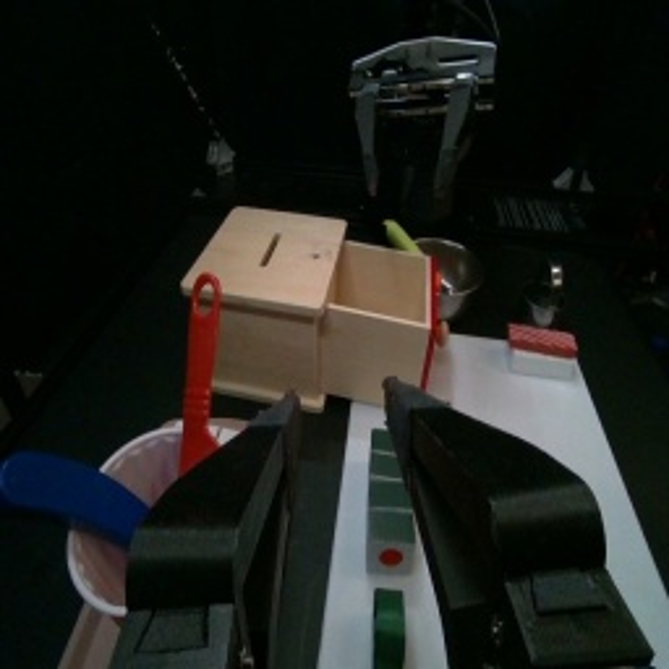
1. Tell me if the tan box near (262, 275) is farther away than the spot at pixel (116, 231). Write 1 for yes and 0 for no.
0
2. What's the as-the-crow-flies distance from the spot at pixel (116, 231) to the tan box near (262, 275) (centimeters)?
Straight line: 26 cm.
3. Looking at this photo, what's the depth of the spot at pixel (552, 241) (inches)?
It's roughly 26 in from the lens.
